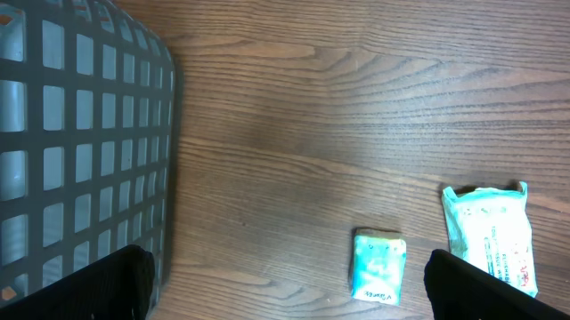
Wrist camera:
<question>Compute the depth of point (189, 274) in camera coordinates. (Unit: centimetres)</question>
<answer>38.2 centimetres</answer>
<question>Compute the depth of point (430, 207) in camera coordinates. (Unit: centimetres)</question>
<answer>31.7 centimetres</answer>
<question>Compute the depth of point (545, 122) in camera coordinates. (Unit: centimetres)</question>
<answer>28.7 centimetres</answer>
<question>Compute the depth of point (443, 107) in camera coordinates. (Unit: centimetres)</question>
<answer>30.2 centimetres</answer>
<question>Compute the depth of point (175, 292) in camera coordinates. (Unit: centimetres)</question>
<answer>39.0 centimetres</answer>
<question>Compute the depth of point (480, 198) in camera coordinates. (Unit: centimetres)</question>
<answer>28.6 centimetres</answer>
